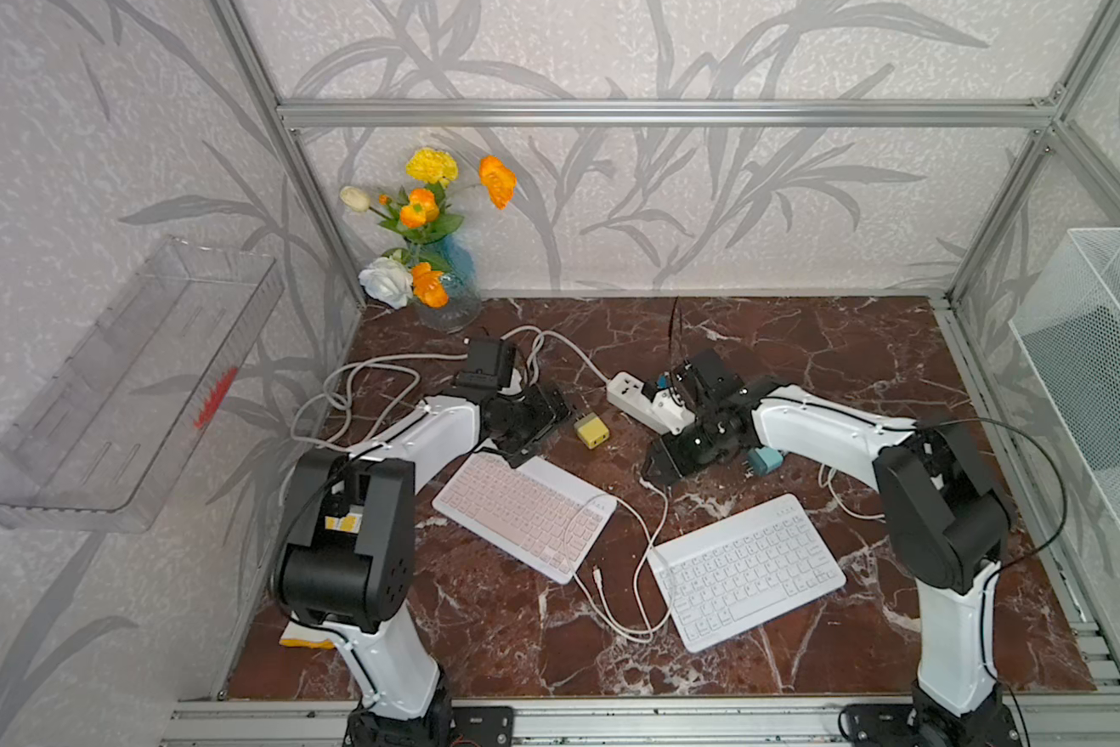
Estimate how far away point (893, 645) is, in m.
0.826
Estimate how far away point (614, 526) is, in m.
0.926
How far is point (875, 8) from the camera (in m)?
0.871
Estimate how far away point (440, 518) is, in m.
0.939
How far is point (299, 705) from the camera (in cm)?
78.7
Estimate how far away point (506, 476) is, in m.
0.976
